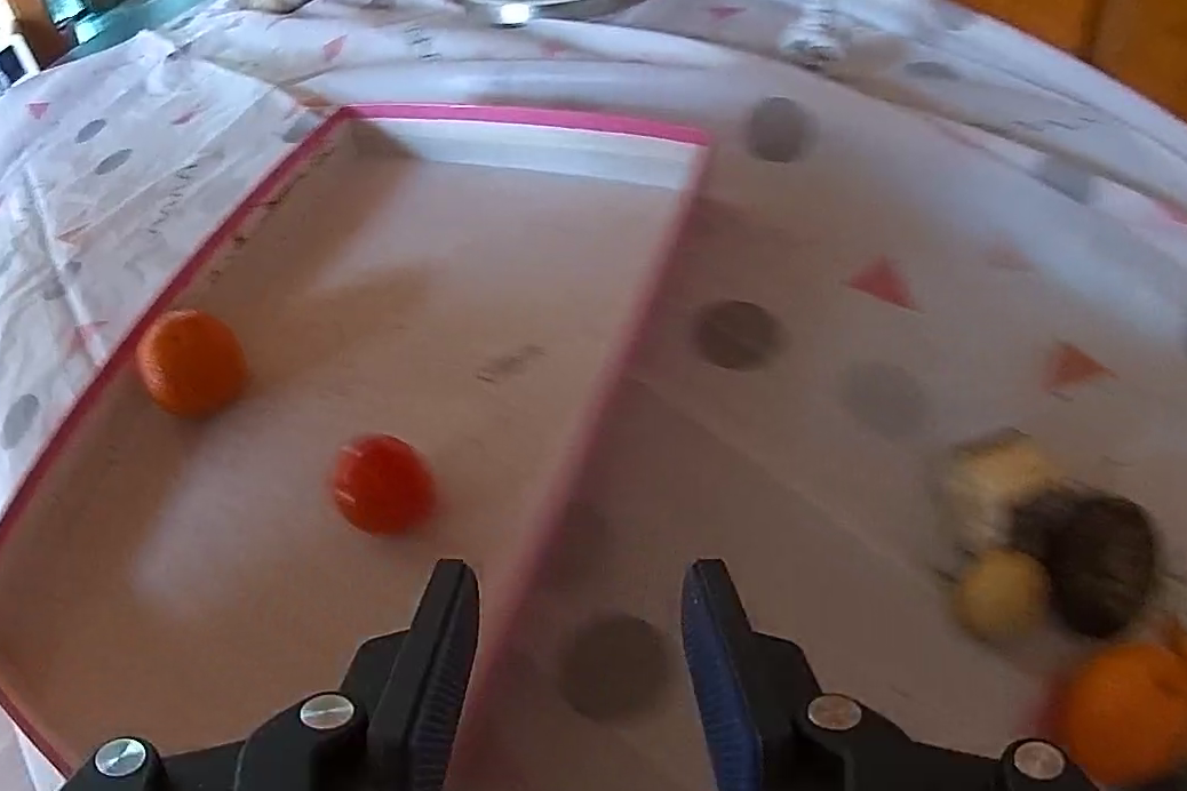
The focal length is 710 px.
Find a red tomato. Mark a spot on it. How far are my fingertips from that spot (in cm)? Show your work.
Where the fingertips would meet: at (582, 584), depth ≈ 12.9 cm
Red tomato: at (380, 478), depth ≈ 19.1 cm
Ahead = object depth - fingertip depth = 19.1 - 12.9 = 6.2 cm
Right of the fingertips ≈ -5.6 cm
Down from the fingertips ≈ -1.2 cm
Straight-line distance = √(ahead² + right² + down²) = √(6.2² + (-5.6)² + (-1.2)²) = 8.4 cm
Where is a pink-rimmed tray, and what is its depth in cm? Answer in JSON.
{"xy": [444, 277], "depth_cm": 26.9}
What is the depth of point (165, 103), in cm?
45.4
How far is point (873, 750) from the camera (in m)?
0.068
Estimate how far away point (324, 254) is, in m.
0.289
